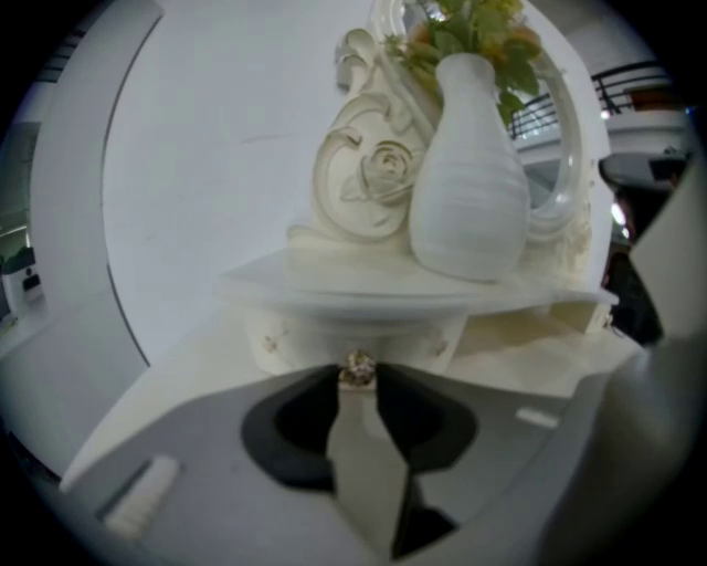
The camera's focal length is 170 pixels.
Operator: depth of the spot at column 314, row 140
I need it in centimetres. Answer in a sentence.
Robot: The spot at column 314, row 140 is at a depth of 18.3 centimetres.
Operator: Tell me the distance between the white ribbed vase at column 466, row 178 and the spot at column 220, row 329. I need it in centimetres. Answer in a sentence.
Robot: Between the white ribbed vase at column 466, row 178 and the spot at column 220, row 329, the distance is 30.5 centimetres.
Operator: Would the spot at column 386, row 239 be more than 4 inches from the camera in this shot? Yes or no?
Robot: yes
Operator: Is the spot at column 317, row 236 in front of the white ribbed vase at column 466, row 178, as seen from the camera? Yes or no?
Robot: no
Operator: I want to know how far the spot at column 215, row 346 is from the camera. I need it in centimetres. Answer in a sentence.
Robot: The distance from the camera to the spot at column 215, row 346 is 16.1 centimetres.
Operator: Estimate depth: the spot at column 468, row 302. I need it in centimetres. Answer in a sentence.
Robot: The z-distance from the camera to the spot at column 468, row 302 is 8.2 centimetres.
